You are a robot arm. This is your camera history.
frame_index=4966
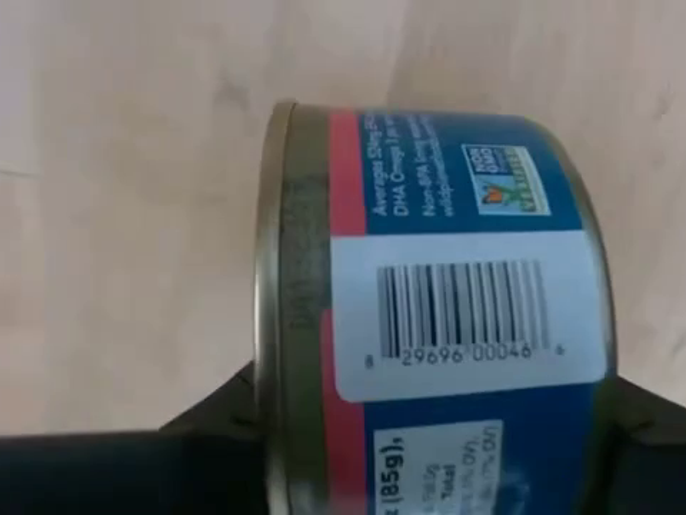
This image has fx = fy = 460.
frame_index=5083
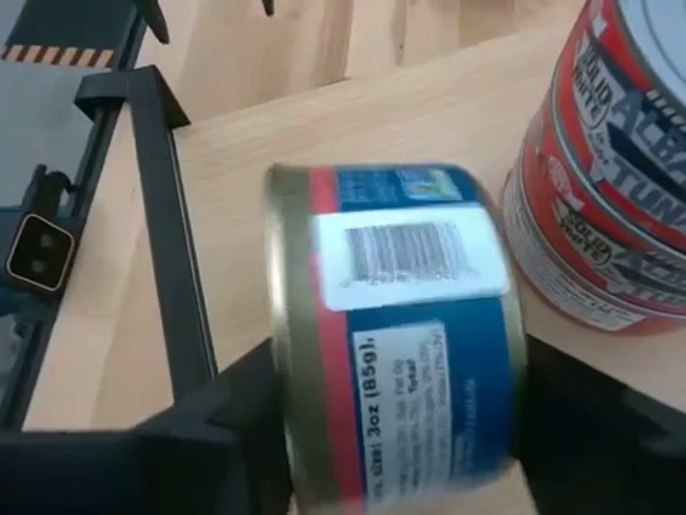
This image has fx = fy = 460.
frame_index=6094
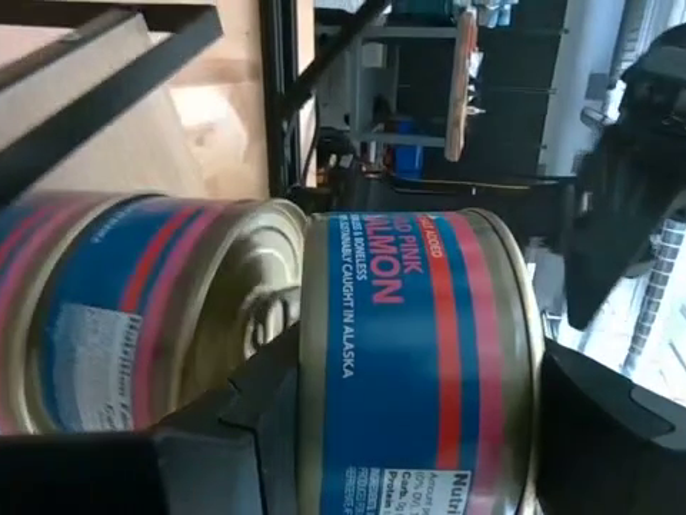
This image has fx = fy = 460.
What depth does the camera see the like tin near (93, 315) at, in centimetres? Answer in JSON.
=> {"result_cm": 10.2}
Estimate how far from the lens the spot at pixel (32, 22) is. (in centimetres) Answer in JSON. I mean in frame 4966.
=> {"result_cm": 12.7}
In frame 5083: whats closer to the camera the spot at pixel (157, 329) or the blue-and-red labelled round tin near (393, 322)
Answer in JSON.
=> {"result": "blue-and-red labelled round tin near (393, 322)"}
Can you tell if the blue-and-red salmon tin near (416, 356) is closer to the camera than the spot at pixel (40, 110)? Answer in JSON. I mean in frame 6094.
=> {"result": true}
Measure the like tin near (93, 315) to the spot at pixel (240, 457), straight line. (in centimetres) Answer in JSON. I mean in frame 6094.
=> {"result_cm": 6.5}
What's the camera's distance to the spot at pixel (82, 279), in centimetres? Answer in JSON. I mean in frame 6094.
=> {"result_cm": 10.7}
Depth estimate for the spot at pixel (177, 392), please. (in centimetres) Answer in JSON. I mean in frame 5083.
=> {"result_cm": 12.9}
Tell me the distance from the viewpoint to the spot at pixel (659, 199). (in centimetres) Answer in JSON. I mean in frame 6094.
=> {"result_cm": 21.8}
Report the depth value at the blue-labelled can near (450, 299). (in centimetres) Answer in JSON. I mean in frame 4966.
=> {"result_cm": 6.0}
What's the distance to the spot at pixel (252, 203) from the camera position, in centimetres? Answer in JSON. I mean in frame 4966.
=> {"result_cm": 14.3}
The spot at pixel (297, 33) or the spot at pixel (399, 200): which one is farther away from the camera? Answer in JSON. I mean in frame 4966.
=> {"result": "spot at pixel (297, 33)"}
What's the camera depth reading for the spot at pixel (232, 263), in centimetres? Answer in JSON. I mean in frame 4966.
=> {"result_cm": 14.9}
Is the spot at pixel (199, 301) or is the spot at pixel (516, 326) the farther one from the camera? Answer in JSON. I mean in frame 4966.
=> {"result": "spot at pixel (199, 301)"}
